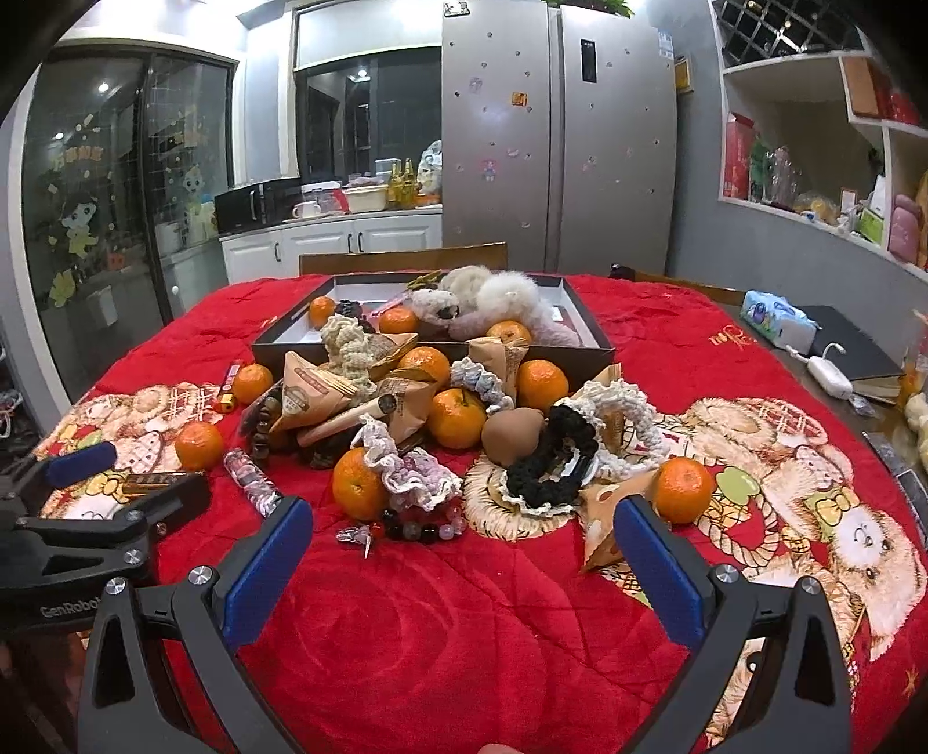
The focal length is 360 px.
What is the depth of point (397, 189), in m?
1.55
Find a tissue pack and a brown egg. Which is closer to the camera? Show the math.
Tissue pack: pixel (761, 312), depth ≈ 43.9 cm
Brown egg: pixel (510, 433), depth ≈ 20.8 cm
Comparison: 20.8 < 43.9
Closer to the camera: brown egg
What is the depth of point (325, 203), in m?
1.66
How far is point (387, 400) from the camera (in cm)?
19.4
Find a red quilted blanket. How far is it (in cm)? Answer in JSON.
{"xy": [456, 648], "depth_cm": 12.2}
